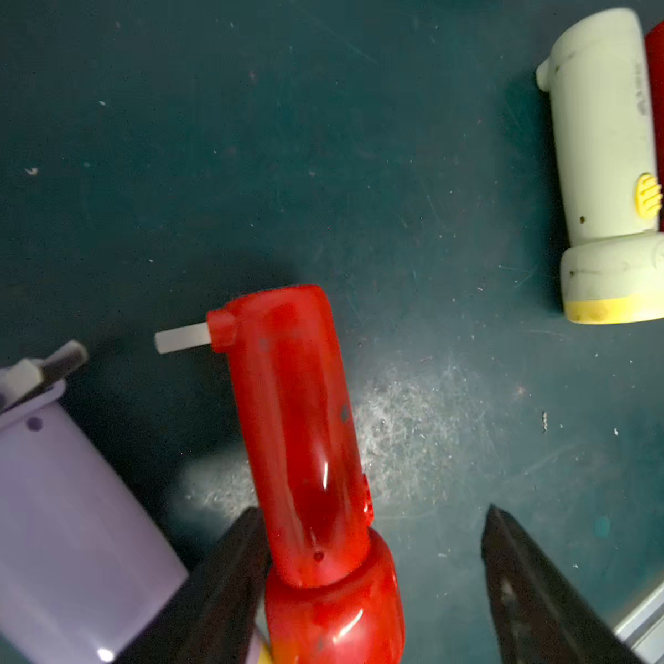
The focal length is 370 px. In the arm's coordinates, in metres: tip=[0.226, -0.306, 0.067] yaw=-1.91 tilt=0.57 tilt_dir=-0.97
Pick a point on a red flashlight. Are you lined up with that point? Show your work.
Red flashlight: pixel (304, 436)
Spot straight below the gripper: (358, 505)
Error right in the picture ~ -0.016 m
Error up in the picture ~ 0.021 m
Picture right, in the arm's axes = (cos(yaw), sin(yaw)) = (cos(-1.91), sin(-1.91)) = (-0.333, -0.943)
Picture up, in the arm's axes = (-sin(yaw), cos(yaw)) = (0.943, -0.333)
Move = error right * picture right + error up * picture up = -0.016 * (-0.333, -0.943) + 0.021 * (0.943, -0.333) = (0.025, 0.008) m
Target = tip + move = (0.226, -0.306) + (0.025, 0.008) = (0.251, -0.298) m
Length of the move = sqrt(0.025**2 + 0.008**2) = 0.026 m
Lined up (within 0.02 m)? 0.026 >= 0.02, so no
